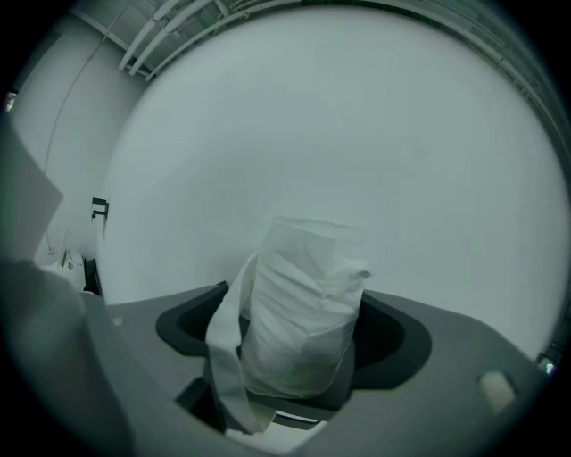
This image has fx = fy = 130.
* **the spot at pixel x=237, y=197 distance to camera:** 164 millimetres
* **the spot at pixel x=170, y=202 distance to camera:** 203 millimetres
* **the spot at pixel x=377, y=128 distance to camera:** 127 millimetres
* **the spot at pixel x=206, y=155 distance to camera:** 188 millimetres
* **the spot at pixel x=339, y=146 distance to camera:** 138 millimetres
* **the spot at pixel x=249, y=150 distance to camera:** 167 millimetres
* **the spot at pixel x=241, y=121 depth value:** 178 millimetres
